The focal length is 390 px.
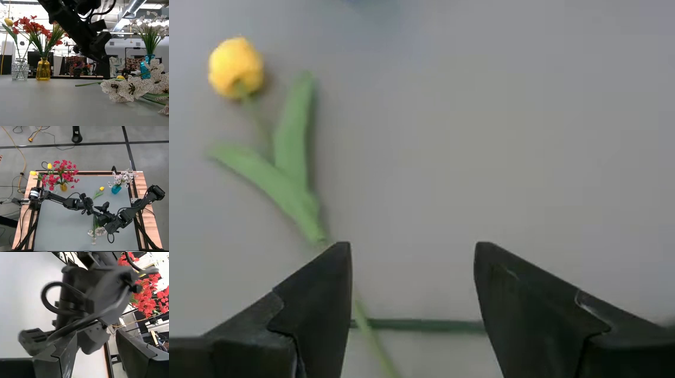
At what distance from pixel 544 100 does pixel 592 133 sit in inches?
1.18

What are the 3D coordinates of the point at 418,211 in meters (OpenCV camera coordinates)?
(-0.002, 0.011, 0.190)

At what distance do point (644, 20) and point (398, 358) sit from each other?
23.3cm

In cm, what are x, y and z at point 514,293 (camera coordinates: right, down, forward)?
(1.9, 2.2, 8.3)

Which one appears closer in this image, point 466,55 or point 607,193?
point 607,193

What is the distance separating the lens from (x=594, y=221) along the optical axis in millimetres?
181

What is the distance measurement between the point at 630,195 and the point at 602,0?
0.137 m

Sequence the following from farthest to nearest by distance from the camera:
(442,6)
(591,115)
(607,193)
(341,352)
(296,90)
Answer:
(442,6)
(296,90)
(591,115)
(607,193)
(341,352)

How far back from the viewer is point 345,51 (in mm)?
251

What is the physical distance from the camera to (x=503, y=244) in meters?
0.179

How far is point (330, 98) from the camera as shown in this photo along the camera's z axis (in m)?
0.232

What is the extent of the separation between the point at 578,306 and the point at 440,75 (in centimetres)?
18.5

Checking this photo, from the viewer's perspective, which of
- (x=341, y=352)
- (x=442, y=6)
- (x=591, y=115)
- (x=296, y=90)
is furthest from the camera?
(x=442, y=6)

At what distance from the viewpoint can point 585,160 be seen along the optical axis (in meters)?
0.197

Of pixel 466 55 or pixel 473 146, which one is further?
pixel 466 55

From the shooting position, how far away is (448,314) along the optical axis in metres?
0.165

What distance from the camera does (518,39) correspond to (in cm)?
24.1

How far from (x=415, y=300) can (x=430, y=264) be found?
18 millimetres

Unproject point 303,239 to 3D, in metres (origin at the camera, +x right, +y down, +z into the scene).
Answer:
(-0.060, 0.025, 0.187)

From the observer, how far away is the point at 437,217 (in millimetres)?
187

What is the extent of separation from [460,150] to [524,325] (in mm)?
135

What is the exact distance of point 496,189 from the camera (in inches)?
7.58

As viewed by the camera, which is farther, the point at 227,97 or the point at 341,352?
the point at 227,97
